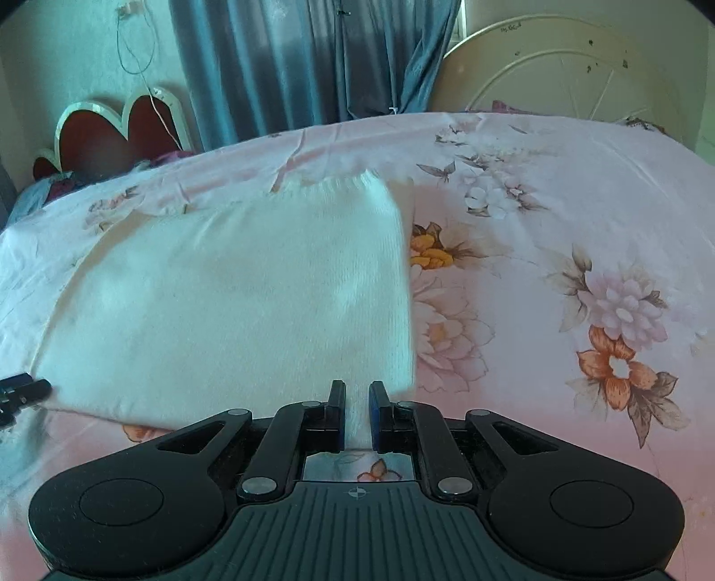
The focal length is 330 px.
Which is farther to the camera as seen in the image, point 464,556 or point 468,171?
point 468,171

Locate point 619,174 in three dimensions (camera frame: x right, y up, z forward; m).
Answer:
(0.366, 0.189, 0.333)

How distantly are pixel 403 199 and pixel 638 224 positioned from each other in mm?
264

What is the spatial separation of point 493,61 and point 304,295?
1645mm

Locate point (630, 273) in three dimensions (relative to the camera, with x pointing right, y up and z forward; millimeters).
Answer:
(228, 30, 210)

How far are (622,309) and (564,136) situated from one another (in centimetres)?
40.6

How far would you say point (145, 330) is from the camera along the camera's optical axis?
0.696 feet

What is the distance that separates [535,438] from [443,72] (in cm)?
165.2

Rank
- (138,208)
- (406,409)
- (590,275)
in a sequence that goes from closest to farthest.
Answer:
1. (406,409)
2. (590,275)
3. (138,208)

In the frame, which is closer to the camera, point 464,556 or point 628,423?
point 464,556

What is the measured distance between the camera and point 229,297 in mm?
211

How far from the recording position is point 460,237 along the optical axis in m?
0.277

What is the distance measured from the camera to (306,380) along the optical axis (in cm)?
16.2

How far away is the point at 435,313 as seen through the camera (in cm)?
21.4

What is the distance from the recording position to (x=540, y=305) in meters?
0.207

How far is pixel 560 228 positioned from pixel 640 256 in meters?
0.086

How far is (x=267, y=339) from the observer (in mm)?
185

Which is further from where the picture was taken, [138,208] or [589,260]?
[138,208]

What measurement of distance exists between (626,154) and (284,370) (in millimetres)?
607

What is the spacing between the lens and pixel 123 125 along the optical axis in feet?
4.213

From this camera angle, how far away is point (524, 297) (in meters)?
0.213

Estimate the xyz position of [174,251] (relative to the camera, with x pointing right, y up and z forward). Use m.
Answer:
(-0.177, 0.055, 0.283)

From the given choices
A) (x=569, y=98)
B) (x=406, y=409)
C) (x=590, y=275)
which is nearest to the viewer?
(x=406, y=409)
